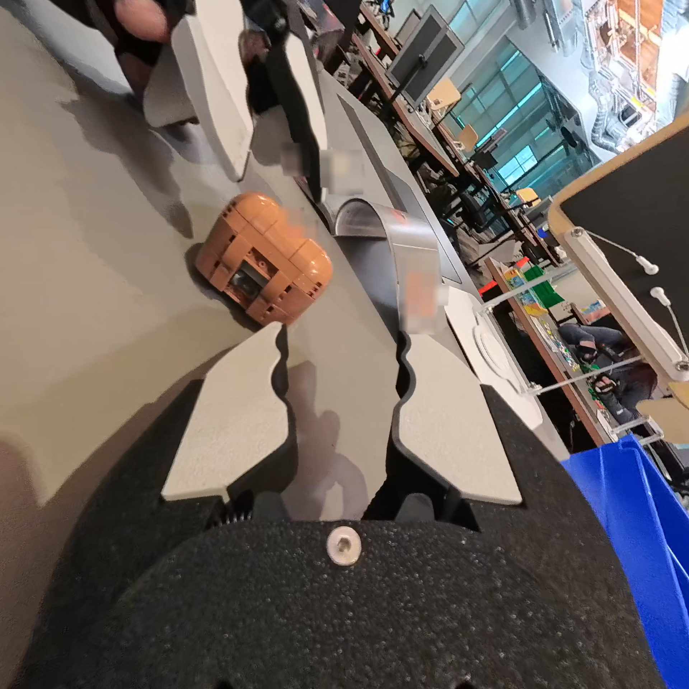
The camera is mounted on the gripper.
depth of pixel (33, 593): 8.1 cm
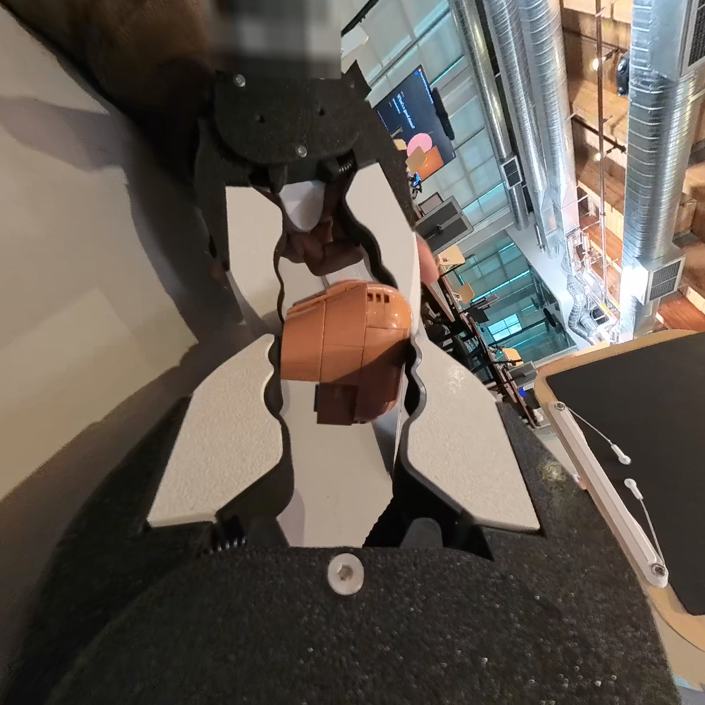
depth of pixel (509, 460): 7.4 cm
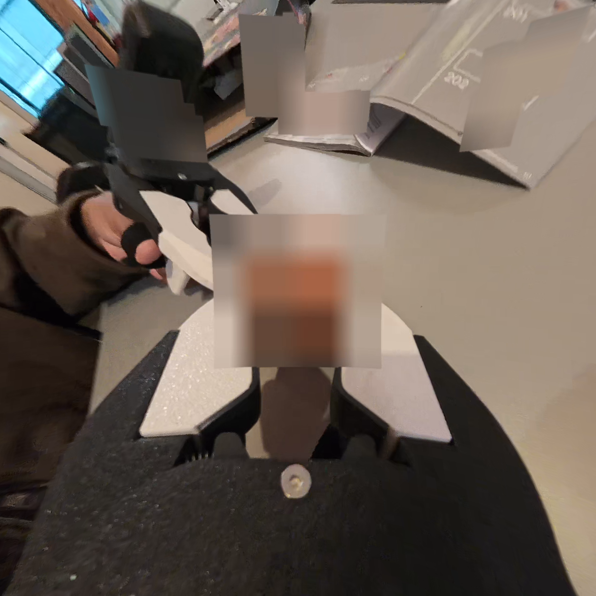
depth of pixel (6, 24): 409.1 cm
